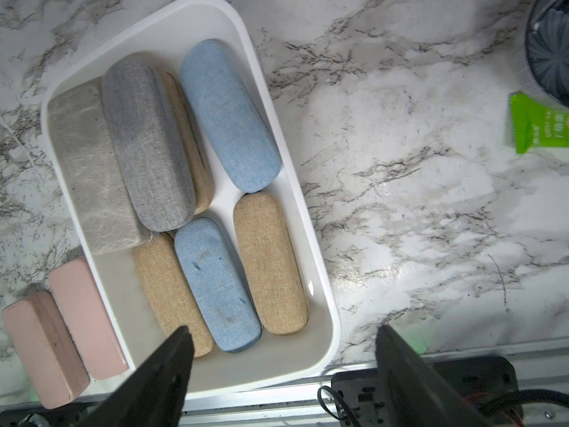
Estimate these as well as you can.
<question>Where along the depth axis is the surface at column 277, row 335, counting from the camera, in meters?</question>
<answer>Close to 0.294 meters.</answer>
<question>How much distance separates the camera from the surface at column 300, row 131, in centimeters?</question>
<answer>Somewhere near 28.2 centimeters.</answer>
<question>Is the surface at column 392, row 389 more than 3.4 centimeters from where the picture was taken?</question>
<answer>Yes</answer>
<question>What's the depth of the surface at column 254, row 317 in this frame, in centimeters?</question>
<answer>29.5 centimeters.</answer>
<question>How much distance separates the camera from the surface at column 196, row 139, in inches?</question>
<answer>Roughly 11.9 inches from the viewpoint.</answer>
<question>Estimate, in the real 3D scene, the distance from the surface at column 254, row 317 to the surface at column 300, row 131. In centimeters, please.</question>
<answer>It comes to 21.6 centimeters.</answer>
